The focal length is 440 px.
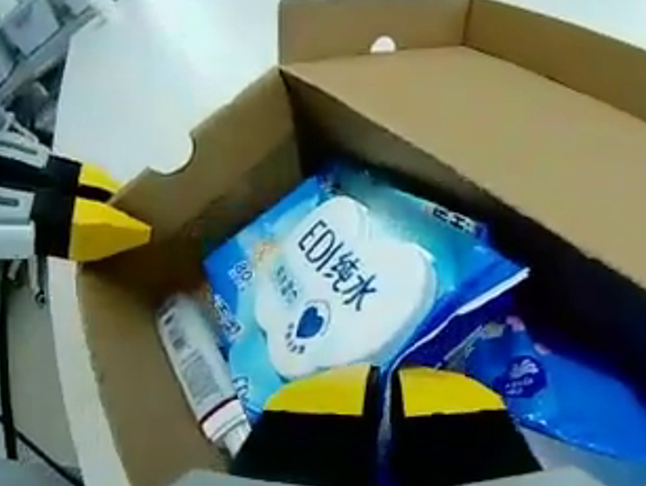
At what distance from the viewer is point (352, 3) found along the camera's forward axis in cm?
23.3

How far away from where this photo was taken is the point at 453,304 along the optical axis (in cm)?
12.3

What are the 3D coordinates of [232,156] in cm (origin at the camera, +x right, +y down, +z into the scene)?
(-5.1, -4.7, 24.3)

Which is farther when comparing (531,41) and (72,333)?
(72,333)

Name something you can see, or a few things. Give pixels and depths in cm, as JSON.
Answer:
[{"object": "open cardboard shoe box", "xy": [634, 200], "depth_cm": 12.6}]

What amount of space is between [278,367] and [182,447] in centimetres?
6.5

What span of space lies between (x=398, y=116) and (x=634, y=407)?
14.1cm

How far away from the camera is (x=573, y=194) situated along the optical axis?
128 millimetres

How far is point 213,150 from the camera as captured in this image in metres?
0.235

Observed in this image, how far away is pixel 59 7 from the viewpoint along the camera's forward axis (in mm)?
1656

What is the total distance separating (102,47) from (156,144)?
0.620m

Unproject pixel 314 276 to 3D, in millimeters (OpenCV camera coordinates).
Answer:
(-3, 13, 166)

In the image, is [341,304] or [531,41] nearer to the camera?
[341,304]

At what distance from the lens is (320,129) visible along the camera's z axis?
228 millimetres

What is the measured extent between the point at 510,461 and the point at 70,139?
0.663 m

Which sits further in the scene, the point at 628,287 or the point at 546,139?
the point at 546,139

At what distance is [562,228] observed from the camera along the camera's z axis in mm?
113

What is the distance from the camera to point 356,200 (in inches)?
7.01
